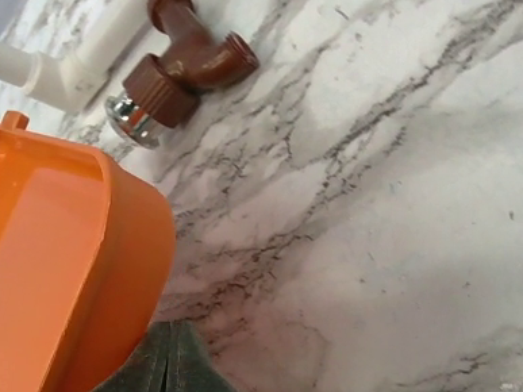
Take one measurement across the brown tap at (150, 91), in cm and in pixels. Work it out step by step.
True span ≈ 7.0 cm
Endpoints: (118, 129), (206, 28)
Span in pixels = √((206 − 118)² + (129 − 28)²) = 134 px
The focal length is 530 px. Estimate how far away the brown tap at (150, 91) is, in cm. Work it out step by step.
Distance = focal length × true span / span in pixels = 530 × 7.0 / 134 = 27.7 cm
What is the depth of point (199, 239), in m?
0.269
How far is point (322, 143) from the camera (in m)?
0.219
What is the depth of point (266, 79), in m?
0.254
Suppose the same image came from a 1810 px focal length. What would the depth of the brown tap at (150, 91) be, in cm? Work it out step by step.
Distance = focal length × true span / span in pixels = 1810 × 7.0 / 134 = 94.6 cm
